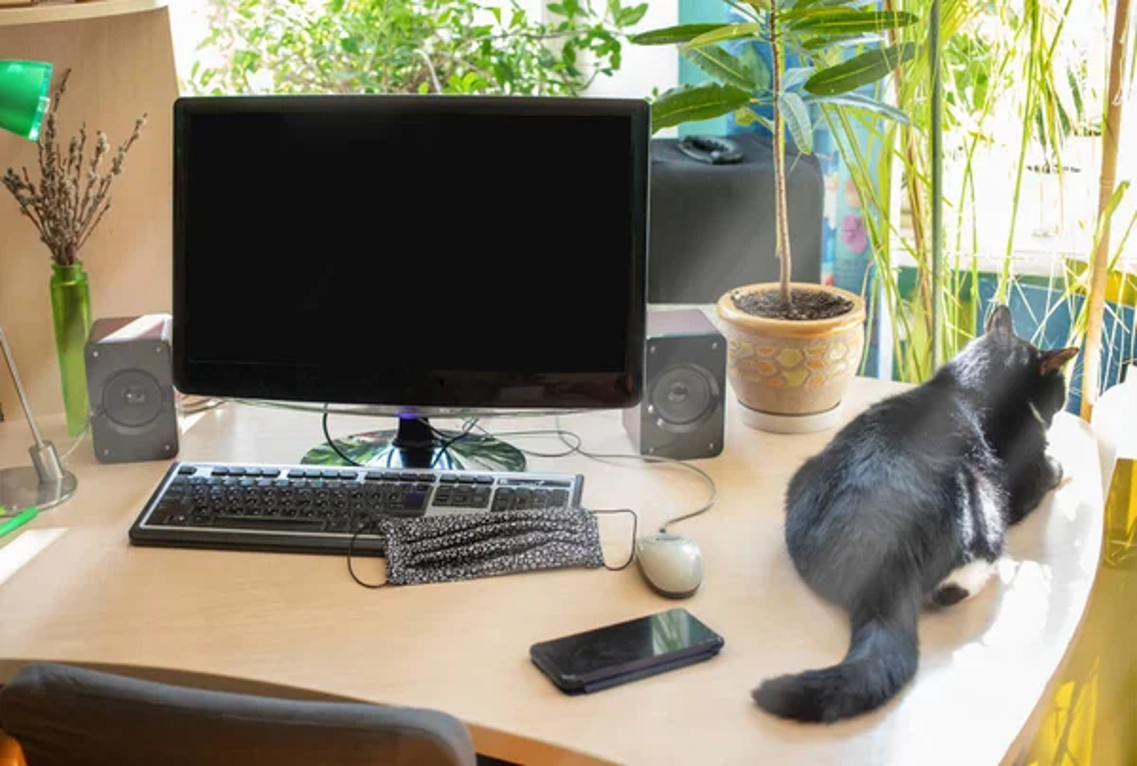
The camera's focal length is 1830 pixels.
(1) Looking at this photo, what's the depth of the monitor stand? Use a full sentence.
Solution: The picture puts the monitor stand at a depth of 1.99 m.
(2) Let me know the depth of the black keyboard. Use a full sentence.
Solution: Looking through the camera, the black keyboard is about 1.83 m away.
(3) Report the point-to-point distance between the patterned face mask seen at x=487, y=547 and the computer monitor seen at x=410, y=258. Use a full sentence.
Solution: The vector from the patterned face mask seen at x=487, y=547 to the computer monitor seen at x=410, y=258 has a length of 0.31 m.
(4) the depth at the patterned face mask? Use a full sentence.
Solution: The patterned face mask lies at roughly 1.76 m from the camera.
(5) Quick one: depth of the black smartphone? Use a full sentence.
Solution: Relative to the camera, the black smartphone sits at a depth of 1.59 m.
(6) Between the surface at x=1048, y=607 and the black keyboard seen at x=324, y=505, how far is it? Reply in plain English.
Solution: Straight-line distance, the black keyboard seen at x=324, y=505 to the surface at x=1048, y=607: 0.71 m.
(7) Does the computer monitor fall at a range of less than 4 m from the camera? Reply YES or NO.
Solution: YES
(8) How far away does the surface at x=423, y=383 sit from the point where this was shot? Use a full sentence.
Solution: From the lens, the surface at x=423, y=383 is about 1.88 m away.
